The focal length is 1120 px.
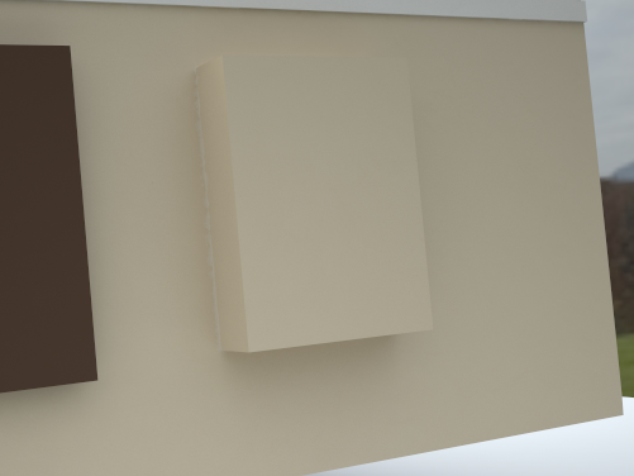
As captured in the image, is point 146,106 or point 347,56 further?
point 347,56

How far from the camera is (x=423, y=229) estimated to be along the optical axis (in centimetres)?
565

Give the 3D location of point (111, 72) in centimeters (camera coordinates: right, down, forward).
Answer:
(-94, -76, 508)

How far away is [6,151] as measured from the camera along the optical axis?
4.65m

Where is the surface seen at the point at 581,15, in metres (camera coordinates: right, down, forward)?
(1.53, -1.29, 6.74)

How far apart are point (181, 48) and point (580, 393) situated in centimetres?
303

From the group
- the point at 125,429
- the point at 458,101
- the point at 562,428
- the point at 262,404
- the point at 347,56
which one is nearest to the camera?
the point at 125,429

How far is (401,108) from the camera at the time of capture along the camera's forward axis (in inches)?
222

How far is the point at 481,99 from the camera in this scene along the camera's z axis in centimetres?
629

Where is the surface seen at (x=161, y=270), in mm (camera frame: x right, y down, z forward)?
(-720, 149, 5151)

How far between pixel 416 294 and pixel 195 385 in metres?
1.19

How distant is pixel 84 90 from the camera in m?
5.00

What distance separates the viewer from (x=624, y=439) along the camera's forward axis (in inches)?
396

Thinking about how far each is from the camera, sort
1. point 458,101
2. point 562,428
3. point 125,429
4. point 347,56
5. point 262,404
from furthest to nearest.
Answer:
point 562,428, point 458,101, point 347,56, point 262,404, point 125,429

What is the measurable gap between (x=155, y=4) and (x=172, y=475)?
219 cm

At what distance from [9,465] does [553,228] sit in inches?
133

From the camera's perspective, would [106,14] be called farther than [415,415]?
No

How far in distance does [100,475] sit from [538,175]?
3.04 m

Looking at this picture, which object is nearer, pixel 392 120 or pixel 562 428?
pixel 392 120

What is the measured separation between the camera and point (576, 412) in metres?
6.51

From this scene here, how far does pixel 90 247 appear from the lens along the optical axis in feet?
16.3

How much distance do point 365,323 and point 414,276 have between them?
0.38 meters

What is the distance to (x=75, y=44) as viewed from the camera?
4987 mm
